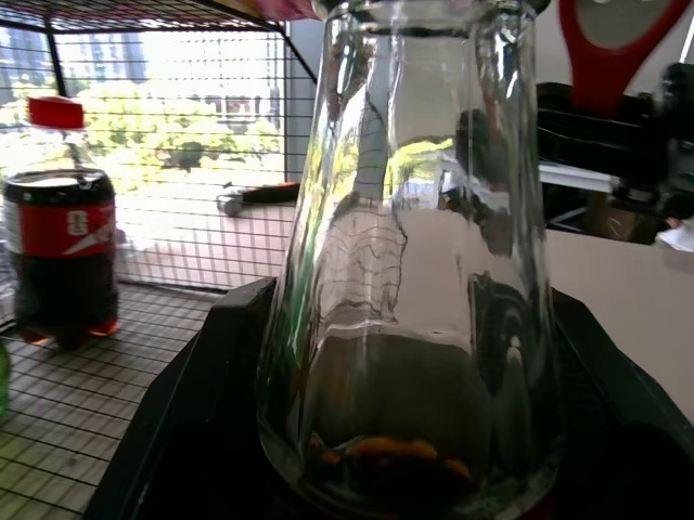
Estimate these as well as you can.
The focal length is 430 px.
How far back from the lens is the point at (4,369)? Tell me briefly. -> Maybe 8.4 inches.
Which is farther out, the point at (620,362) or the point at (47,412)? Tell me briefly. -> The point at (47,412) is the more distant one.
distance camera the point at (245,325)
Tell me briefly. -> Close to 2.7 inches.
